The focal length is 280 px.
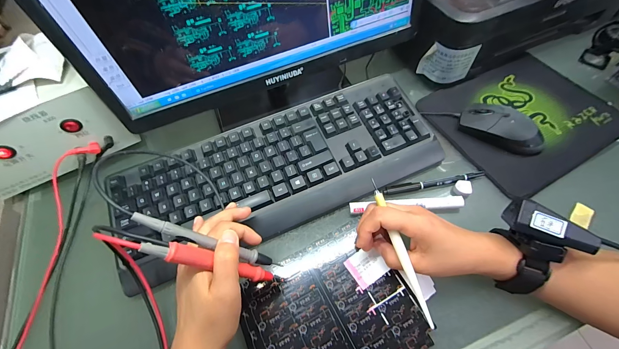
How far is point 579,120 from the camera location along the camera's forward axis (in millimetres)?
416

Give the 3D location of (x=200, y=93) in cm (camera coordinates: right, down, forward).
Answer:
(-14.7, -10.8, 37.5)

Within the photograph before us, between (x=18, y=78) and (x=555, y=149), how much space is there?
712 millimetres

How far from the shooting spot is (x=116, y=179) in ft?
1.204

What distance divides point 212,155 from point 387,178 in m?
0.242

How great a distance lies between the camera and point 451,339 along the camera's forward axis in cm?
29.0

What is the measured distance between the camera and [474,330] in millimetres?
292

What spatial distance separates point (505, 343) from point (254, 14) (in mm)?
459

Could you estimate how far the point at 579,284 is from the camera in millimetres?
259

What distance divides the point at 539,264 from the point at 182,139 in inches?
23.66

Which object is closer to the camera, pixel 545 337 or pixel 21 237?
pixel 545 337

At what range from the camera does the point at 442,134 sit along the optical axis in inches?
16.48

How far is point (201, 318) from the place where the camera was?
229 millimetres

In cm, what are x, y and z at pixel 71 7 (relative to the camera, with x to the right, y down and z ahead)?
(-22.7, -16.0, 26.8)

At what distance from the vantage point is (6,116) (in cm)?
32.6

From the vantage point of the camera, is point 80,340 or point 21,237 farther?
point 21,237

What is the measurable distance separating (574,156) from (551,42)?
0.255 meters

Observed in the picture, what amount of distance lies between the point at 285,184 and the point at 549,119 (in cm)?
41.9

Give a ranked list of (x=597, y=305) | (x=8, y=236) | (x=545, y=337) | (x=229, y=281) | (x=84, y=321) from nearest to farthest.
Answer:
(x=229, y=281)
(x=597, y=305)
(x=545, y=337)
(x=84, y=321)
(x=8, y=236)

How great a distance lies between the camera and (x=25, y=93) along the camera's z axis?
339 millimetres

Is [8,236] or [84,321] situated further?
[8,236]

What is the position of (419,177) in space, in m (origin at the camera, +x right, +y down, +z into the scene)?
(0.156, 0.004, 0.388)

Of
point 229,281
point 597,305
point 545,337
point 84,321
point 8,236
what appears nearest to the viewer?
point 229,281
